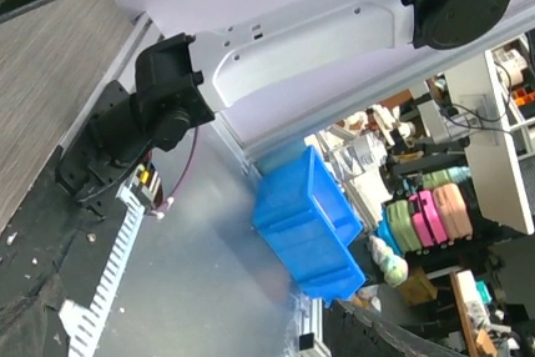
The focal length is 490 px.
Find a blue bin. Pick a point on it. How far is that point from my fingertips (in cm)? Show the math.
Where the fingertips would meet: at (184, 302), depth ≈ 14.9 cm
Blue bin: at (303, 217), depth ≈ 77.1 cm
Forward = object depth - fingertip depth = 77.1 - 14.9 = 62.2 cm
Right of the fingertips ≈ 17.3 cm
Down from the fingertips ≈ -5.7 cm
Total distance = sqrt(forward^2 + right^2 + down^2) = sqrt(62.2^2 + 17.3^2 + (-5.7)^2) = 64.8 cm
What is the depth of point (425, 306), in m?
4.52
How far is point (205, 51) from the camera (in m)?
0.46
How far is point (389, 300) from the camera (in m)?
4.08
